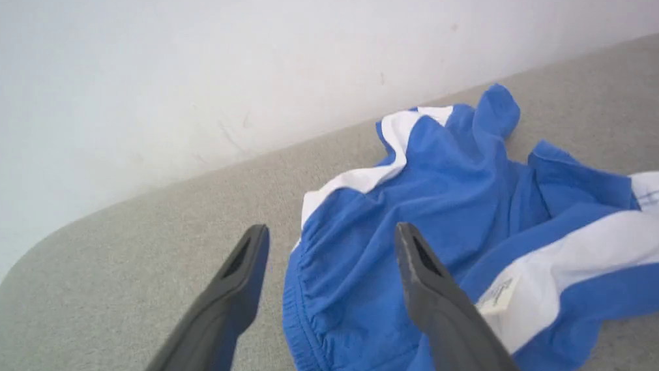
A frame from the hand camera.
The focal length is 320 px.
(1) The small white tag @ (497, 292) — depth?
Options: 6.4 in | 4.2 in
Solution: 6.4 in
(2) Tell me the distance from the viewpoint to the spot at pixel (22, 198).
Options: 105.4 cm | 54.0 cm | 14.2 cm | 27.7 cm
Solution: 54.0 cm
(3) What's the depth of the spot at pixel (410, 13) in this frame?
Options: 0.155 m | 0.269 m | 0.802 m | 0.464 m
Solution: 0.464 m
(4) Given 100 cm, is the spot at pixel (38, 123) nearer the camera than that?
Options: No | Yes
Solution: Yes
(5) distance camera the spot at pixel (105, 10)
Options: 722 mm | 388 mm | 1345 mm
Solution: 388 mm
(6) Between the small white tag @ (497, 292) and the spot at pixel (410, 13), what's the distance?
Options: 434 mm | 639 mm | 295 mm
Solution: 434 mm
